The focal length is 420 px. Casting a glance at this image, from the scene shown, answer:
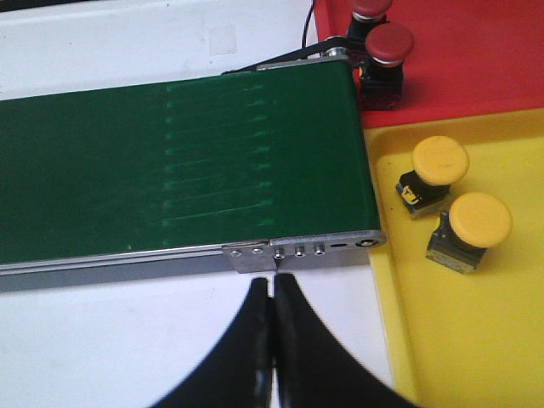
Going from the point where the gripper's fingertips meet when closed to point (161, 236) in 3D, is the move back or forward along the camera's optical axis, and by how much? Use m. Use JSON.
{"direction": "forward", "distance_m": 0.181}

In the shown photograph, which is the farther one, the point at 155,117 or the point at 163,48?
the point at 163,48

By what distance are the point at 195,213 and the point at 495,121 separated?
0.259 metres

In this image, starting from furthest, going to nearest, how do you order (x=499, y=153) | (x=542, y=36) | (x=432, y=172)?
1. (x=542, y=36)
2. (x=499, y=153)
3. (x=432, y=172)

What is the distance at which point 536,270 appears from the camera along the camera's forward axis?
1.068 feet

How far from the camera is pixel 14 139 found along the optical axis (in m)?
0.344

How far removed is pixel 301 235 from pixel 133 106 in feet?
0.581

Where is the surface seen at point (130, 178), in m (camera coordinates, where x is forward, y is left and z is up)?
(0.319, 0.106, 0.012)

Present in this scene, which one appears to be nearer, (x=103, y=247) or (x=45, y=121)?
(x=103, y=247)

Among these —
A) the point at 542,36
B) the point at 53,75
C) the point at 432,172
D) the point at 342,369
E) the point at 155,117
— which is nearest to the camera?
the point at 342,369

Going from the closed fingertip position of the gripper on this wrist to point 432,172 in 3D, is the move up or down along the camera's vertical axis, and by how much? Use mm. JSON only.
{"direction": "up", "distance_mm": 47}

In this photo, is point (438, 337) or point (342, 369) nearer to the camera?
point (342, 369)

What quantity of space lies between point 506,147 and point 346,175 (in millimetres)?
168

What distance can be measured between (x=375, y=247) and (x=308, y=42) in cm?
24.2

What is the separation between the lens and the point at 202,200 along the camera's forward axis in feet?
1.005

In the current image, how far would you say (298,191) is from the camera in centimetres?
30.1

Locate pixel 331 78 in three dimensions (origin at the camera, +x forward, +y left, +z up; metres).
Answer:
(0.338, -0.050, 0.093)

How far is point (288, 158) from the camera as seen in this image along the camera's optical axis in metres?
0.313

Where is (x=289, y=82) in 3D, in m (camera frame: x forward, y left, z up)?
(0.341, -0.016, 0.090)

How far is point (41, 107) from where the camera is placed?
354mm

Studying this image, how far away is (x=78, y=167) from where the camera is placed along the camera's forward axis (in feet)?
1.074

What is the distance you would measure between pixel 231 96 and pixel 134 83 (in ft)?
0.526

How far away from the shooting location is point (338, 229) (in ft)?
0.940

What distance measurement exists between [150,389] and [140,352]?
29 mm

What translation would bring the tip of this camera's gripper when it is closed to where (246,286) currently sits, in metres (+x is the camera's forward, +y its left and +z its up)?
(0.233, 0.022, -0.045)

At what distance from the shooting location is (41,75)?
0.466 metres

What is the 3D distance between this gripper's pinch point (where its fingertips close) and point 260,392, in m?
0.053
